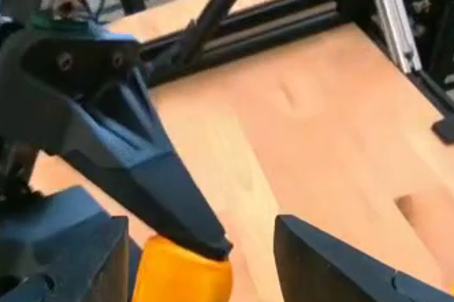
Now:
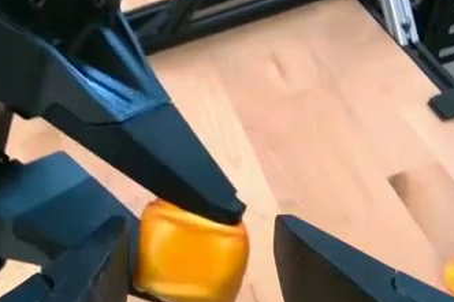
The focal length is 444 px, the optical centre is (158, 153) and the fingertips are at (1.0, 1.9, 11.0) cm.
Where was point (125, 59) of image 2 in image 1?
[137, 112]
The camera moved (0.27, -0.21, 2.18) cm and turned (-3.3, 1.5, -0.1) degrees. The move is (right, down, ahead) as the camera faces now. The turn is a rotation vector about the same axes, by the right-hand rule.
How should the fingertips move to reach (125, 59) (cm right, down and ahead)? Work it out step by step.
Match in image 1: (137, 112)
Lens distortion: too large to triangulate
Estimated depth ≈ 12.4 cm
Right of the camera = (x - centre x) × depth / focal length = (125 - 158) × 12.4 / 444 = -0.9 cm
Down from the camera = (y - centre y) × depth / focal length = (59 - 153) × 12.4 / 444 = -2.6 cm
From the fingertips = (right, down, depth) - fingertips = (-0.9, -2.6, 12.4) - (1.0, 1.9, 11.0) = (-1.9, -4.5, 1.4) cm
Would the fingertips close on that exact spot? no
